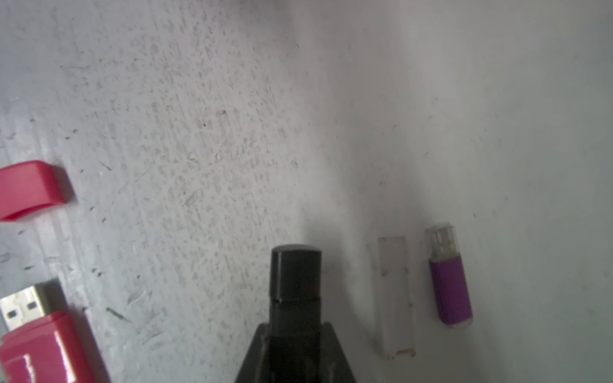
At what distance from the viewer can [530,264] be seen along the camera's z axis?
0.555 feet

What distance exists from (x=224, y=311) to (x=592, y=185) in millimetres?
261

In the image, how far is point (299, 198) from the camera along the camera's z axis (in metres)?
0.13

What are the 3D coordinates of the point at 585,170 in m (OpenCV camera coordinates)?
(0.200, -0.014, 0.195)

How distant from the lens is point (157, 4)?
0.12m

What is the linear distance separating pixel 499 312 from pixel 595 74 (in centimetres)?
19.4

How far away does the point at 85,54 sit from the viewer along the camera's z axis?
0.346 ft

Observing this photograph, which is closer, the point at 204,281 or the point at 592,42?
the point at 204,281

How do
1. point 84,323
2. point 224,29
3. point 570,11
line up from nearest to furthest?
point 84,323, point 224,29, point 570,11

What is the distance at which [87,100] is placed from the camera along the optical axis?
0.10m

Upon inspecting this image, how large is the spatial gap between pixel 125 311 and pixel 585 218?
28.4 centimetres

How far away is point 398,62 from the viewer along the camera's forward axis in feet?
0.51

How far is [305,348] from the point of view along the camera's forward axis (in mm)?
84

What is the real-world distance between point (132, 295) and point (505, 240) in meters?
0.20

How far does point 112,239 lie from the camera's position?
0.334ft

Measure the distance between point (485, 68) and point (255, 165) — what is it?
165 millimetres

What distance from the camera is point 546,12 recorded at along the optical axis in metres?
0.20

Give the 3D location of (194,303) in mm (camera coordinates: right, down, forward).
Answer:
(-48, 45, 109)

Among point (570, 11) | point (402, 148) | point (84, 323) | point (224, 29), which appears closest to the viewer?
point (84, 323)

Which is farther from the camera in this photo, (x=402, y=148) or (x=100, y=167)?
(x=402, y=148)

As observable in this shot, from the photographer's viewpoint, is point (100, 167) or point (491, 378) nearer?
point (100, 167)

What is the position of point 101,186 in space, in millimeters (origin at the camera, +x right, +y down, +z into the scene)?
(-85, -2, 102)

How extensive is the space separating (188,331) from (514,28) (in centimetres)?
26.7
